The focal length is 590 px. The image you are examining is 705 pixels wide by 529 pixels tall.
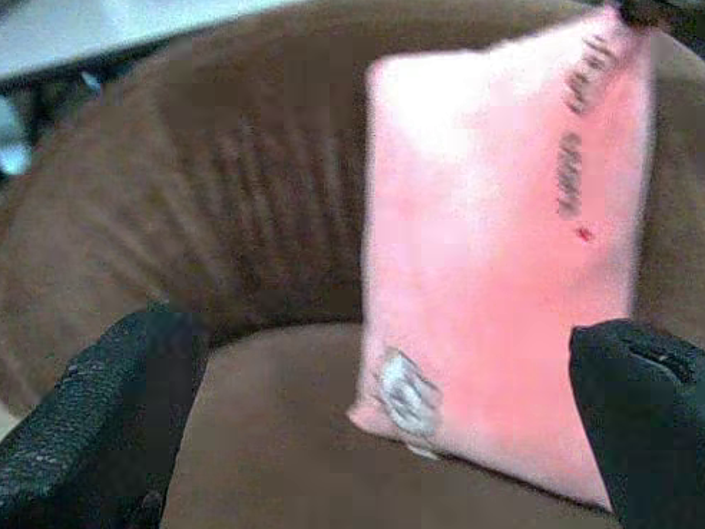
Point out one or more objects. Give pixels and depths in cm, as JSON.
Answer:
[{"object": "pillow", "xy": [502, 218], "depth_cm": 47.7}]

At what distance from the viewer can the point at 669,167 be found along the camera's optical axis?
46.4 cm

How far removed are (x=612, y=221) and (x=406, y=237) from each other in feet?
0.57

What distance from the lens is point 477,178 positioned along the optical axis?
1.603ft

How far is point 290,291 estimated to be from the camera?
75.0 cm

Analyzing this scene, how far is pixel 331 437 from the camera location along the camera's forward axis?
0.61 m

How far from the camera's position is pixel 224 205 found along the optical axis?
0.70 m

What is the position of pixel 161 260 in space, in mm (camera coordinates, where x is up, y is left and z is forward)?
(5, 233, 703)

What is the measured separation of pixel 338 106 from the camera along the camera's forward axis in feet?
2.14

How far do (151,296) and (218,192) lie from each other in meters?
0.15

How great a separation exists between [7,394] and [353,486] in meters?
0.41

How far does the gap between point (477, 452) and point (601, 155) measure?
10.63 inches

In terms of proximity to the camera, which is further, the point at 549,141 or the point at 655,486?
the point at 549,141

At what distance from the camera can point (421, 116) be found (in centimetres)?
53.4

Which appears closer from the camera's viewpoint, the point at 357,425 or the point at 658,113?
the point at 658,113

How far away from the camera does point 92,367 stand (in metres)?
0.08

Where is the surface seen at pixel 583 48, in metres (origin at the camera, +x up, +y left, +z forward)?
(0.162, -0.173, 0.447)

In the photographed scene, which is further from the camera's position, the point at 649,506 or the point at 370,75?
the point at 370,75
